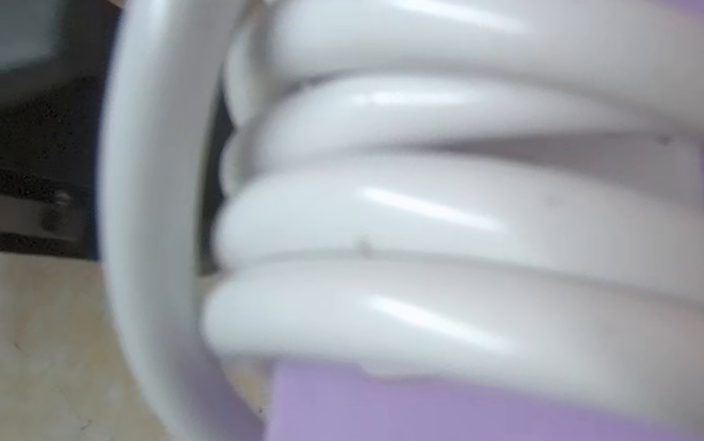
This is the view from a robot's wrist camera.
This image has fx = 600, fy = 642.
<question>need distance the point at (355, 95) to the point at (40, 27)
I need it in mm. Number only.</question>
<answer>56</answer>
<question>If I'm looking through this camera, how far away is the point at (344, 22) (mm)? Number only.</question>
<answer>59</answer>
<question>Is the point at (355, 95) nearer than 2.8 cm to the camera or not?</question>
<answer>No</answer>
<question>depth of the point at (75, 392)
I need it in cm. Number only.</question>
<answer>31.7</answer>
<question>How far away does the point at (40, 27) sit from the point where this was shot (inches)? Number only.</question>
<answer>3.8</answer>
